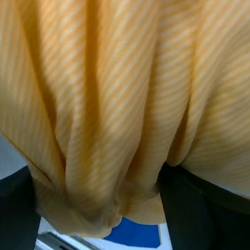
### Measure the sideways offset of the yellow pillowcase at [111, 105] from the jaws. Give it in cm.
right 0.6

